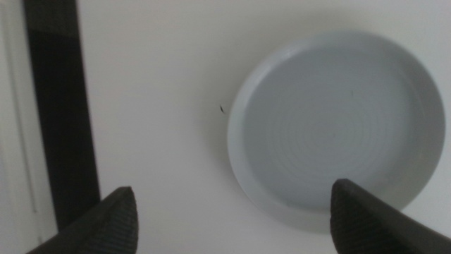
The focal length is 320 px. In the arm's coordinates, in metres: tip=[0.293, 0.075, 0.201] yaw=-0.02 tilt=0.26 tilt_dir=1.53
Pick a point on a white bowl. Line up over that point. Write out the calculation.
White bowl: pixel (337, 117)
Where the gripper would land: (229, 141)
Error right in the picture ≈ 0.096 m
Error up in the picture ≈ 0.018 m
Picture right, in the arm's axes = (cos(yaw), sin(yaw)) = (cos(-0.02), sin(-0.02)) = (1.000, -0.020)
Picture up, in the arm's axes = (-sin(yaw), cos(yaw)) = (0.020, 1.000)
Move = error right × picture right + error up × picture up = 0.096 × (1.000, -0.020) + 0.018 × (0.020, 1.000) = (0.096, 0.016) m
New position = tip + move = (0.293, 0.075) + (0.096, 0.016) = (0.389, 0.091) m
Distance to move = √(0.096² + 0.016²) = 0.097 m
Lined up before the move (within 0.02 m)? 0.097 ≥ 0.02, so no
